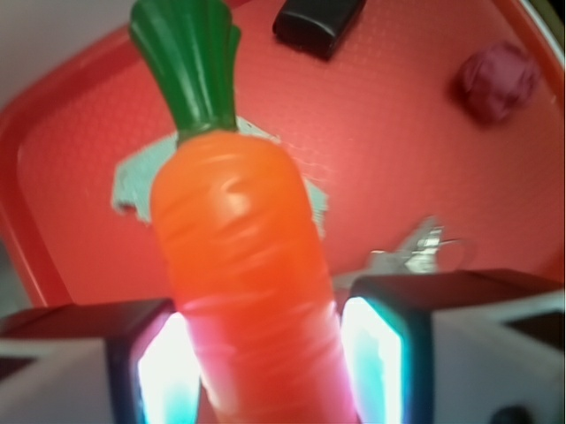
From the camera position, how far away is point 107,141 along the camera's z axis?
0.193 meters

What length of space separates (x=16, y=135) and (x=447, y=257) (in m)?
0.307

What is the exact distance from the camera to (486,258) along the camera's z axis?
0.617 feet

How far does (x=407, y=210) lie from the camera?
0.189 meters

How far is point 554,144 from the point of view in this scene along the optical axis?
190mm

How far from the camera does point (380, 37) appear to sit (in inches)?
7.60

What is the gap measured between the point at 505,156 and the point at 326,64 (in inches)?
5.48

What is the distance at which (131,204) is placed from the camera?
0.613 ft

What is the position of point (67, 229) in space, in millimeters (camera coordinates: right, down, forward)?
(-136, 9, 191)

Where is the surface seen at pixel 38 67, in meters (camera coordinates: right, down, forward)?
(-0.152, -0.098, 0.176)

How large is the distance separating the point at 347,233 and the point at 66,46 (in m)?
0.220

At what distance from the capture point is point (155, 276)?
190 mm

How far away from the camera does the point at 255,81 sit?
0.193 meters

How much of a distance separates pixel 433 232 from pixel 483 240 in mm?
37

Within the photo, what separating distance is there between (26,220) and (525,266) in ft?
1.129

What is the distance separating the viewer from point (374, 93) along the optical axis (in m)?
0.192

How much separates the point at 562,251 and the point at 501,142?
0.300 ft

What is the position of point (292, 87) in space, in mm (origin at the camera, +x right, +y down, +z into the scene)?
(16, -86, 193)
